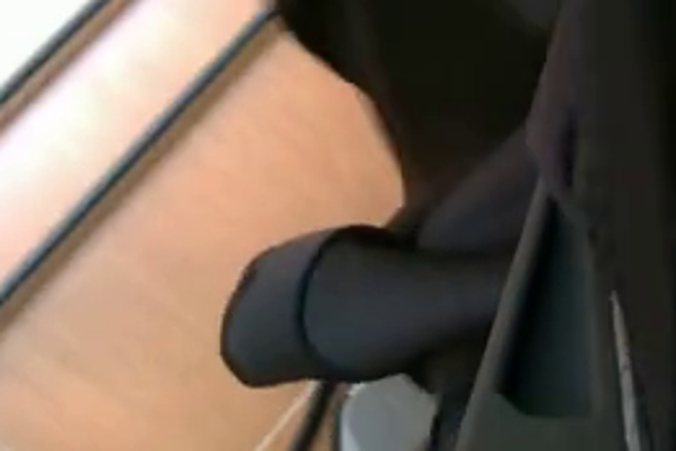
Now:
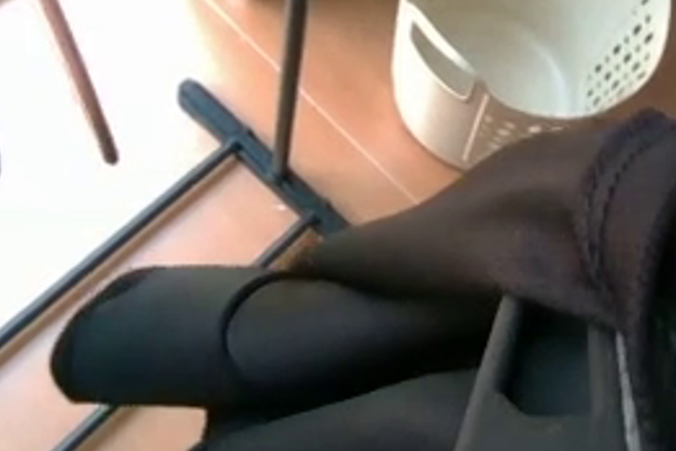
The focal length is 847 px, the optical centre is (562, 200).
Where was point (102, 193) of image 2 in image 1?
out of view
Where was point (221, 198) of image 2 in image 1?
out of view
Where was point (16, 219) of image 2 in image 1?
out of view
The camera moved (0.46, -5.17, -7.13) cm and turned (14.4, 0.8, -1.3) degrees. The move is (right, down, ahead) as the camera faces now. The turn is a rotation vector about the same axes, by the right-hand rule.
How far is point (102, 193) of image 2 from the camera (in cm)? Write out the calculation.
In image 1: out of view, so can't triangulate
Estimated depth ≈ 123.0 cm
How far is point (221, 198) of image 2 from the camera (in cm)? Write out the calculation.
In image 1: out of view, so can't triangulate
Estimated depth ≈ 129.0 cm
